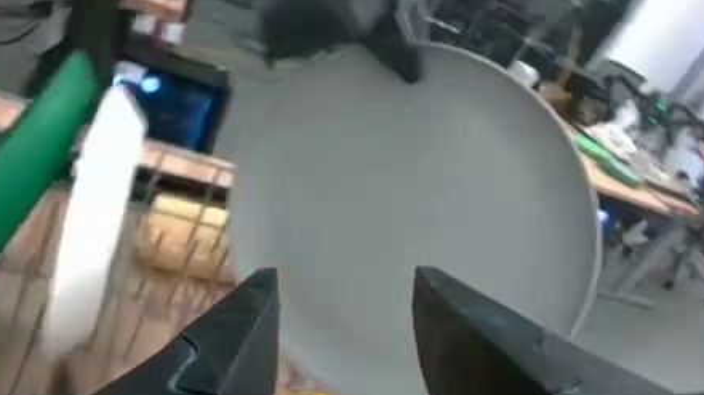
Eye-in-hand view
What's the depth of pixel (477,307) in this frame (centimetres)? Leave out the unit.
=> 8.7
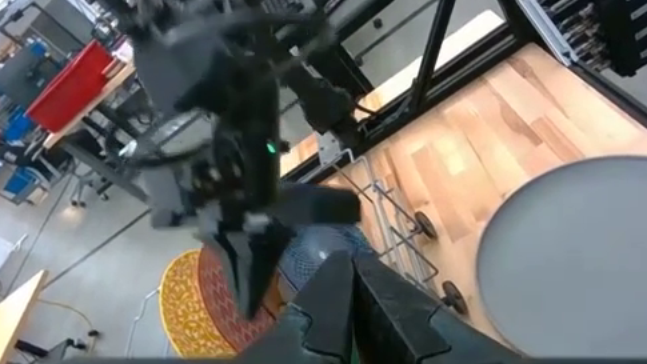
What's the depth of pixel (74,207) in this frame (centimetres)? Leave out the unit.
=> 497.3
